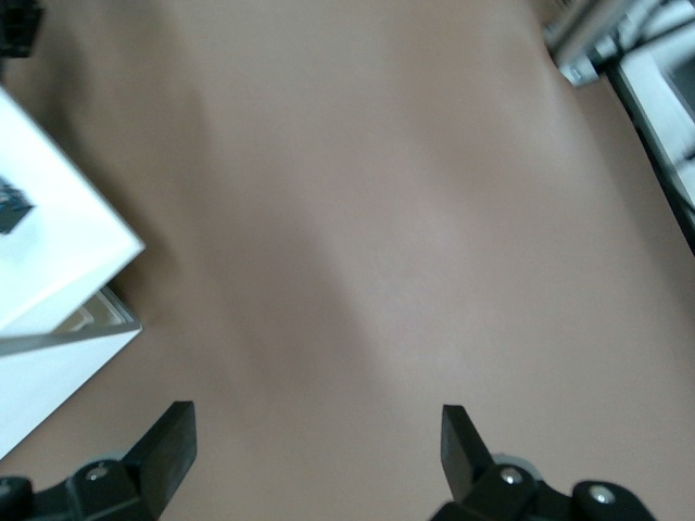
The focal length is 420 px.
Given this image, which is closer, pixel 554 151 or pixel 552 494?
pixel 552 494

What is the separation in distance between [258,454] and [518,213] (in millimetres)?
398

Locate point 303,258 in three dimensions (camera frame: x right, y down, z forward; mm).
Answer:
(-53, -4, 479)

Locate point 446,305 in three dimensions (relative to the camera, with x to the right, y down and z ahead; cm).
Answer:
(10.8, 4.8, 47.0)

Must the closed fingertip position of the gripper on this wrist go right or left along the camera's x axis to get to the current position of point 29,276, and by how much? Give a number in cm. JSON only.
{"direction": "left", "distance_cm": 24.9}

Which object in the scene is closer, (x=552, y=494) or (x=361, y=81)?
(x=552, y=494)

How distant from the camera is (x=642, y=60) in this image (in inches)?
18.32

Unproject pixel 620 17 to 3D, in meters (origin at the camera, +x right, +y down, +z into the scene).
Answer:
(0.252, -0.228, 0.388)

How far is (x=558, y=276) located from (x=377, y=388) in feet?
0.779

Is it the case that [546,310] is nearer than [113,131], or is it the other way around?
[546,310]

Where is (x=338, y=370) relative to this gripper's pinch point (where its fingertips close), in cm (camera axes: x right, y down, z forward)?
(-0.3, 6.2, 30.6)

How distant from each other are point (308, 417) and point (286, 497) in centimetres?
9.2

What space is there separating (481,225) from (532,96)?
0.161 meters

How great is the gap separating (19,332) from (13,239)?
82 mm

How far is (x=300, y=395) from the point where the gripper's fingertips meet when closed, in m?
0.323

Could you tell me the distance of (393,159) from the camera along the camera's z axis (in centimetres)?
48.2

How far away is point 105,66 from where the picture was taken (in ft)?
1.643

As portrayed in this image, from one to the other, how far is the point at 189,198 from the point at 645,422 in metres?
0.568

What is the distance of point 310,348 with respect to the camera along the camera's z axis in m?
0.473

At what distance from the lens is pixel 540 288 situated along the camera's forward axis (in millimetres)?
466

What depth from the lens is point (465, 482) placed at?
0.387ft

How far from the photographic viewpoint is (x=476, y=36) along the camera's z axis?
0.486 metres

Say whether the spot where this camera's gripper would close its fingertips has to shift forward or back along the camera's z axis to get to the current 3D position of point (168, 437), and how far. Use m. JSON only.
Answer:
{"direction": "back", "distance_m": 0.036}

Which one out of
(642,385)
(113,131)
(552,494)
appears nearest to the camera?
(552,494)

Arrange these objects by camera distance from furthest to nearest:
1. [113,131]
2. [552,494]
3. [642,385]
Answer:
1. [113,131]
2. [642,385]
3. [552,494]

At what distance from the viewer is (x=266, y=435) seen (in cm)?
46.9

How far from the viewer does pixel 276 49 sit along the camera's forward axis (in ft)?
1.622
